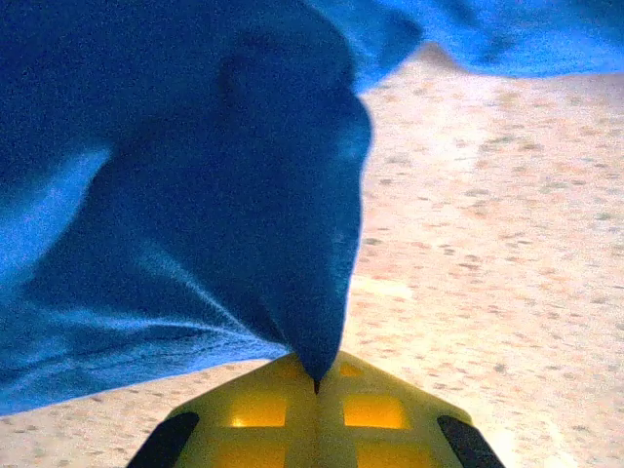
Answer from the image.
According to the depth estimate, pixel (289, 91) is 10 cm from the camera.
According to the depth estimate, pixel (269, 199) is 11 cm from the camera.
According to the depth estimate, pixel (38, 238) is 10 cm from the camera.
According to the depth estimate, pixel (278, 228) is 11 cm from the camera.
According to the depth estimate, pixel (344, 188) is 11 cm from the camera.
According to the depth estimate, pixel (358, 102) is 11 cm from the camera.
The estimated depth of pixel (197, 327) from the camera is 11 cm.
